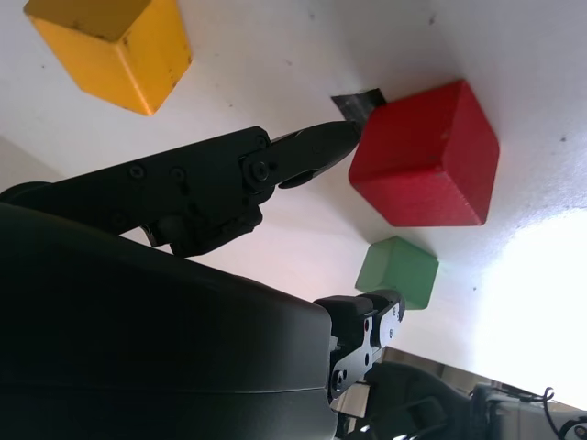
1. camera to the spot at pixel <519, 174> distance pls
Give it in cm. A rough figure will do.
20 centimetres.
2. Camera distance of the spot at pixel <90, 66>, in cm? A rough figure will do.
17 centimetres.
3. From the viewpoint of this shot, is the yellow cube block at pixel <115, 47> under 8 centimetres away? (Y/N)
N.
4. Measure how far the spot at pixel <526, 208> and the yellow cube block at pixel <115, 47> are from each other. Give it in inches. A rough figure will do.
10 inches.
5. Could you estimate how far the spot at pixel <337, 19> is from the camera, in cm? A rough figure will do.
16 centimetres.
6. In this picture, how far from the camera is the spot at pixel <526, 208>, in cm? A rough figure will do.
22 centimetres.
